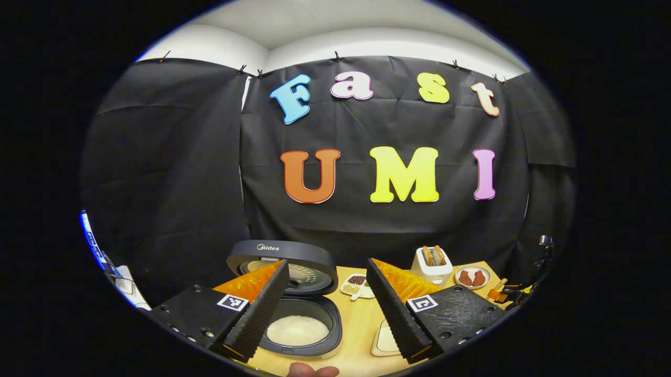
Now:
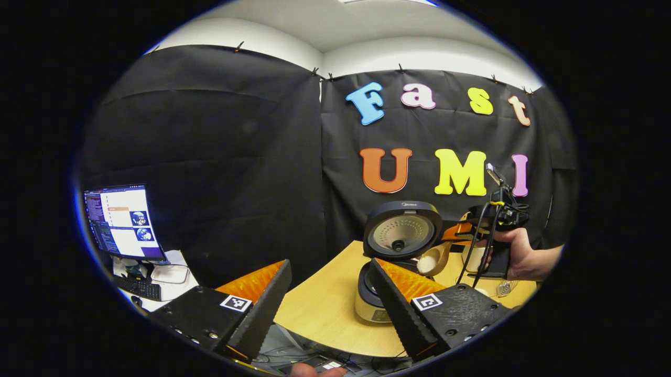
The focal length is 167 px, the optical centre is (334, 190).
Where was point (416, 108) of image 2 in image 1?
[348, 99]
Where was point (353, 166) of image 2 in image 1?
[274, 173]
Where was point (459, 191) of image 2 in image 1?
[402, 198]
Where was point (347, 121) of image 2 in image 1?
[269, 122]
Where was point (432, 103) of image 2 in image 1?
[368, 93]
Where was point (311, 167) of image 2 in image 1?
[229, 176]
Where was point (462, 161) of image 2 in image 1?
[405, 161]
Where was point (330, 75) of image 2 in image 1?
[259, 72]
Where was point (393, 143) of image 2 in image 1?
[319, 144]
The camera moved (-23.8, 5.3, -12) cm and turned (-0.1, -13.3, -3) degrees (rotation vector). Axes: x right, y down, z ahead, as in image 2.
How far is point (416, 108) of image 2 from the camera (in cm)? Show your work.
Match in image 1: (348, 99)
Lens distortion: too large to triangulate
Depth ≈ 83.2 cm
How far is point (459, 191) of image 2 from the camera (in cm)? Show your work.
Match in image 1: (402, 198)
Lens distortion: too large to triangulate
Depth ≈ 78.3 cm
